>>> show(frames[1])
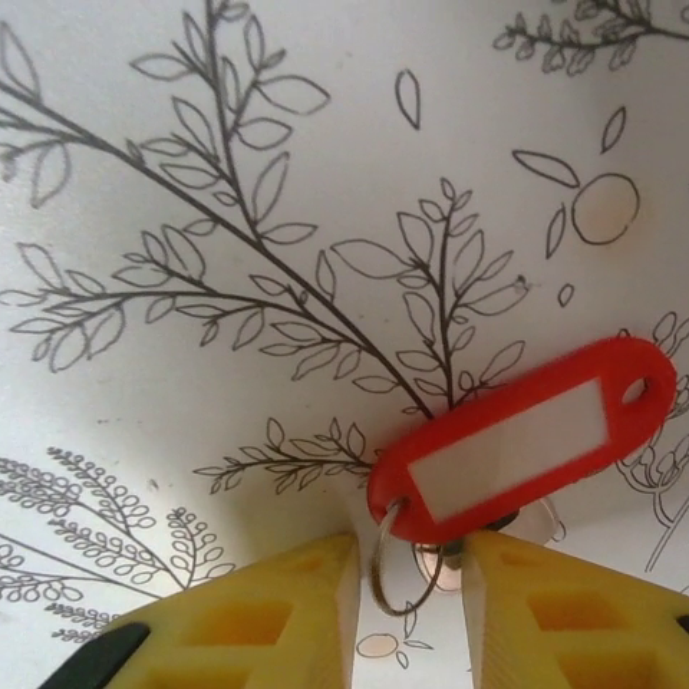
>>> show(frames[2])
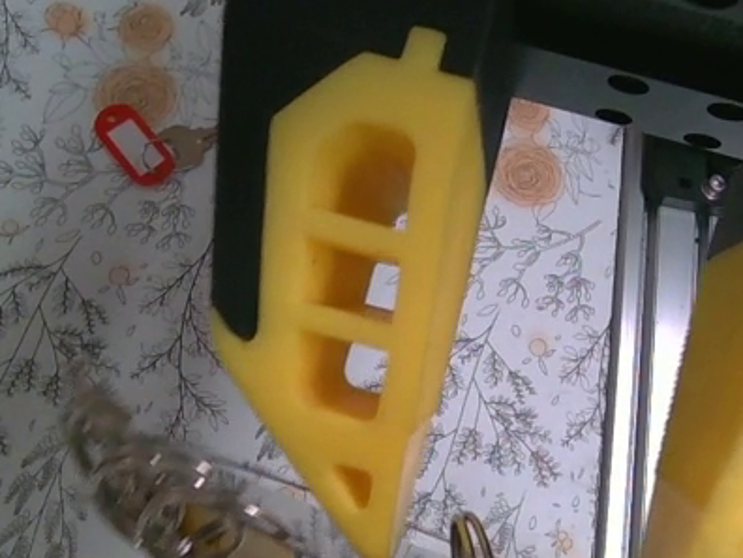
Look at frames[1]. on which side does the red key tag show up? right
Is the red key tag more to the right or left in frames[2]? left
